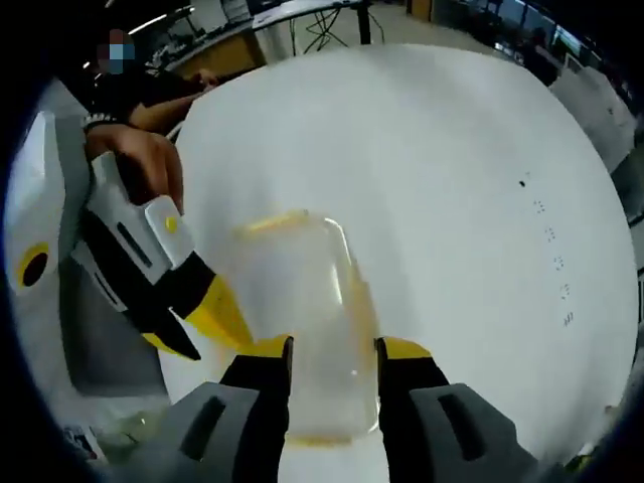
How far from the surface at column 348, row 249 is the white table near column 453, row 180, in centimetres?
15.8
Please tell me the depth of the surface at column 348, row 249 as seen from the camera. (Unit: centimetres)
21.6
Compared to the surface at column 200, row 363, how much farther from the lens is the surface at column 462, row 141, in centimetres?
3.2
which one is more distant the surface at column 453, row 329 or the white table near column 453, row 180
white table near column 453, row 180
